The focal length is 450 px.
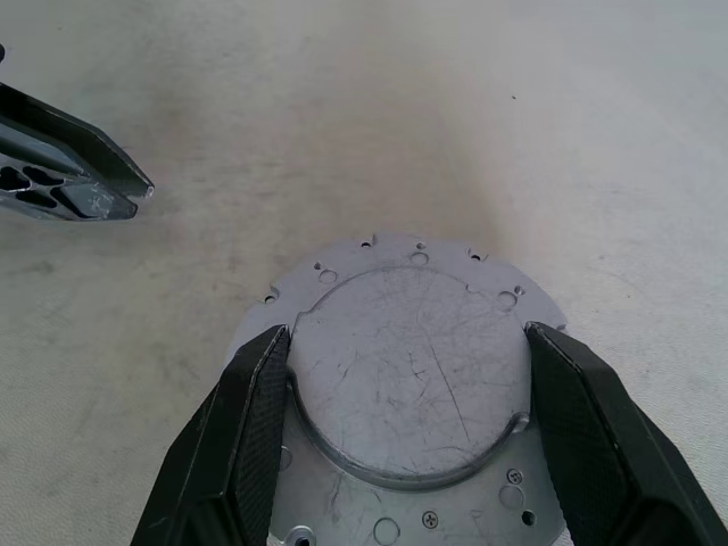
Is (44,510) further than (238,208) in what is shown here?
No

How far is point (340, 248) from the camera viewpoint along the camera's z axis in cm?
12.3

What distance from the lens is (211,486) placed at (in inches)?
2.45

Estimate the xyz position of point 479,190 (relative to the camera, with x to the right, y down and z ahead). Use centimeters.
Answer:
(5.3, -3.4, 19.3)

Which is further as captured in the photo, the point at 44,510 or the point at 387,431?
the point at 44,510

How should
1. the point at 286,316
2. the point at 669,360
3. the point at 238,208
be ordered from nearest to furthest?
1. the point at 286,316
2. the point at 669,360
3. the point at 238,208

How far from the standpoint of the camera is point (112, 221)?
0.176 m

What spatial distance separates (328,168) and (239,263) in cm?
6.4

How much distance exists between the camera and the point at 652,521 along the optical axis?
61 mm

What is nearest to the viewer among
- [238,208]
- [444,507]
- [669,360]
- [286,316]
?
[444,507]

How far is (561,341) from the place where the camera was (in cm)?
9.1

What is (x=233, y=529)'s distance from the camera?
2.53 inches

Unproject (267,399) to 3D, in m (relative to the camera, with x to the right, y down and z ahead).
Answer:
(-0.016, 0.024, 0.084)

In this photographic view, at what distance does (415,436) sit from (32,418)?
4.39 inches

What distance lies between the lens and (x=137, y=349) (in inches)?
5.55

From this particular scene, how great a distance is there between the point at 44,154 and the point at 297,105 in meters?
0.123

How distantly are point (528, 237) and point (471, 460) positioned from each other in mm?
112

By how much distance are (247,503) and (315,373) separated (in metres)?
0.034

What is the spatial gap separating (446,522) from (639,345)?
0.101 m

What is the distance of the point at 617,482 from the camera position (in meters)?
0.065

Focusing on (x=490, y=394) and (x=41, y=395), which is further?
(x=41, y=395)

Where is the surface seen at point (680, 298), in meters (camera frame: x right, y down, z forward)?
(0.114, 0.010, 0.157)

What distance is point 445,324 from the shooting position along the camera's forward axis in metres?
0.104
